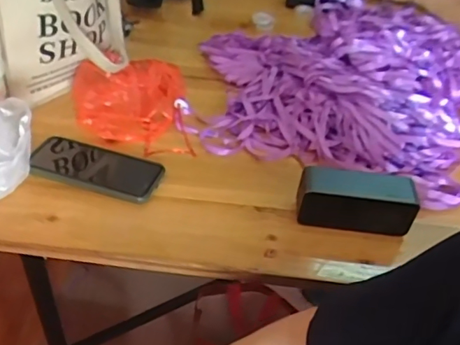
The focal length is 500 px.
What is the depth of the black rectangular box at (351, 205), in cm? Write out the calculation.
Endpoints: (296, 195), (419, 210)
True span ≈ 14.4 cm
Span in the image = √((419 - 296)² + (210 - 195)²) = 124 px
Depth = focal length × true span / span in the image = 500 × 14.4 / 124 = 58.1 cm
